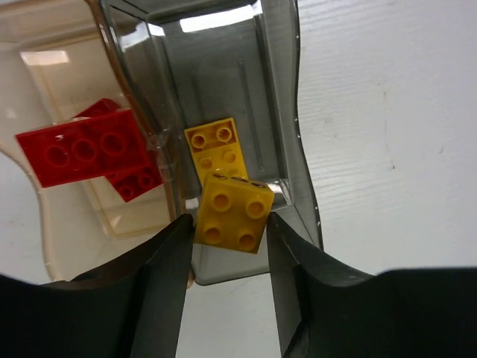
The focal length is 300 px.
Prompt: How much distance separates the camera from the yellow lego at x=235, y=205? [meters] Roughly is fine. Digits only.
Response: 0.14

